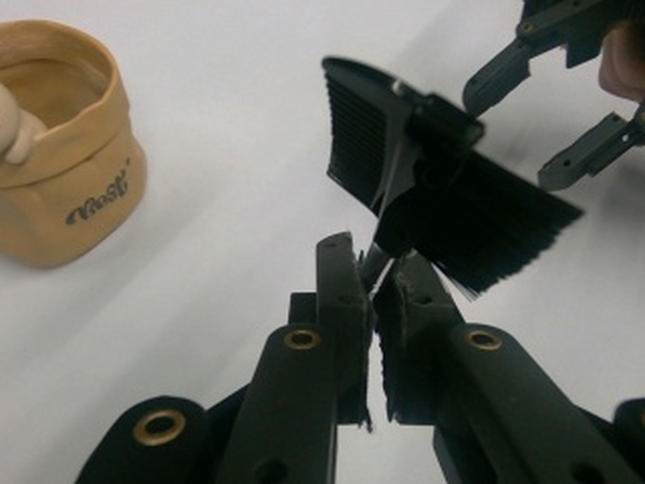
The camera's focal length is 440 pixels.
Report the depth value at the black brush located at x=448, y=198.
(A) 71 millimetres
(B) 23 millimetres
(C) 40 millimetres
(A)
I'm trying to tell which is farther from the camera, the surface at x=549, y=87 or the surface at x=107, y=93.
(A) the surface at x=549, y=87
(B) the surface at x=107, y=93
(A)
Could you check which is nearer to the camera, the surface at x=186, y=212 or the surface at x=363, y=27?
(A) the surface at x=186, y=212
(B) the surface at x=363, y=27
(A)
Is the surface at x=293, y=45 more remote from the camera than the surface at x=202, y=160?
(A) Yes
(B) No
(A)
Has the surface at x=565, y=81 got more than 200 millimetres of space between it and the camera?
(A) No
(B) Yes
(B)
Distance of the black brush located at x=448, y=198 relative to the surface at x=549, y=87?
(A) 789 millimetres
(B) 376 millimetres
(B)
